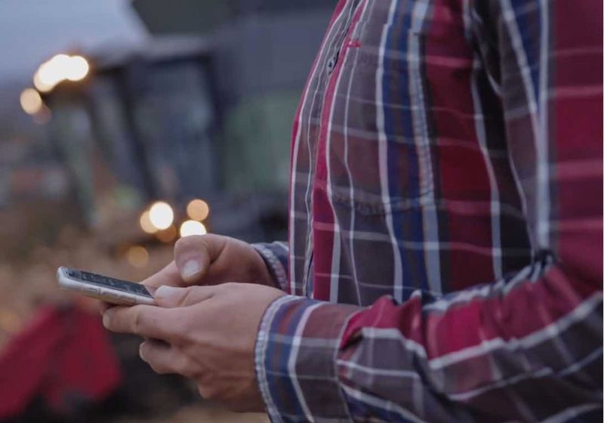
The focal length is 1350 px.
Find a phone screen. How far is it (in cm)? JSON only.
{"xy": [110, 282], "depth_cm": 117.5}
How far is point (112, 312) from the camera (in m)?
1.159
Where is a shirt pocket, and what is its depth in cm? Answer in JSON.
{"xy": [380, 137], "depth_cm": 108.8}
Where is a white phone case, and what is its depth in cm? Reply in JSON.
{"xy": [99, 290], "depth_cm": 114.3}
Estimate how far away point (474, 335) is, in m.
0.999
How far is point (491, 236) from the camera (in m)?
1.065
